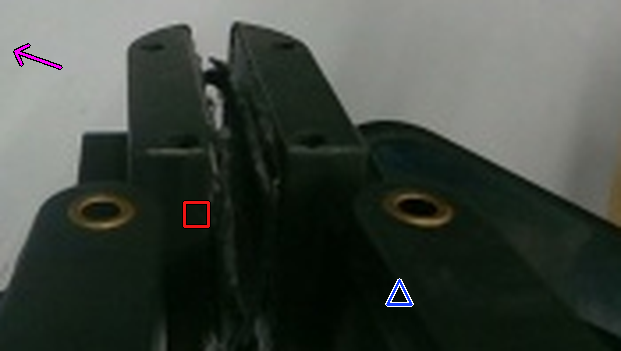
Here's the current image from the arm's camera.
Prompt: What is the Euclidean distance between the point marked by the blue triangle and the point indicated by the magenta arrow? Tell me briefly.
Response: About 17.6 cm, straight-line.

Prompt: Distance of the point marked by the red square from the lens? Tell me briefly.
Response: Looks like 8.4 cm.

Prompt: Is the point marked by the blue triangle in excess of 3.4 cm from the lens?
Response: yes

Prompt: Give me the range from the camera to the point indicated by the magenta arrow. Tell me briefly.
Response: Around 21.2 cm.

